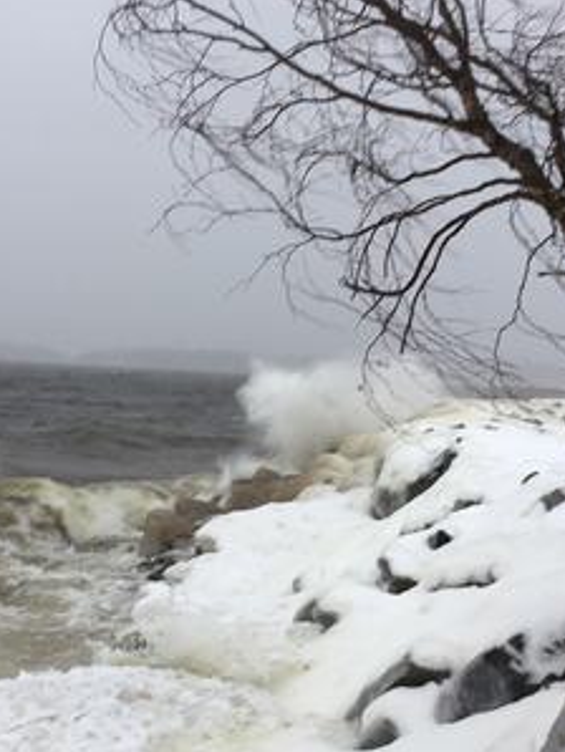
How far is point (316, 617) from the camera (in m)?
8.492
